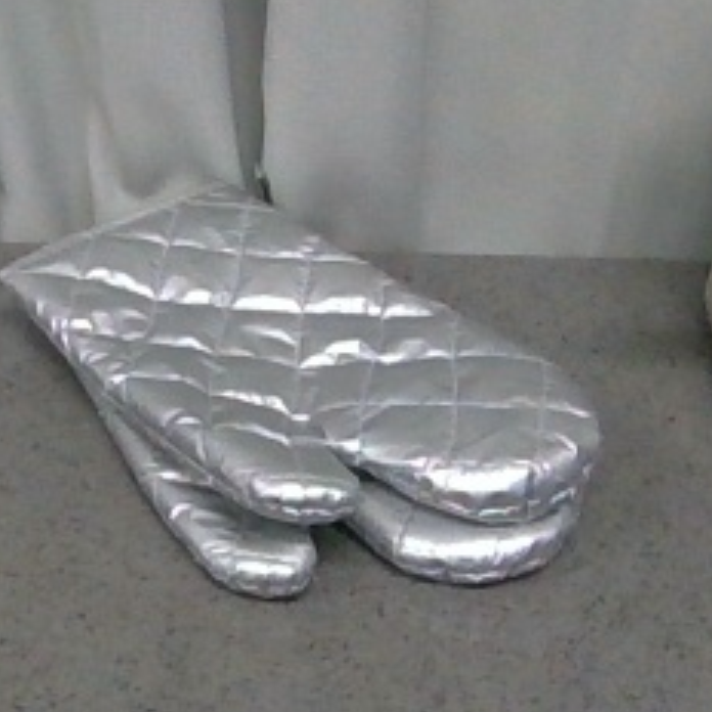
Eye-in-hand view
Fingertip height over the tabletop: 284 millimetres
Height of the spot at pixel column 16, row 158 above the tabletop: 50 millimetres
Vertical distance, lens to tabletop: 354 millimetres
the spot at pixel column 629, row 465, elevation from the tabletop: 0 millimetres
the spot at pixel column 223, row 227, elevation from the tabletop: 41 millimetres
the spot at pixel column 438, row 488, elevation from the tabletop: 38 millimetres
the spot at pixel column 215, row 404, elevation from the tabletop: 39 millimetres
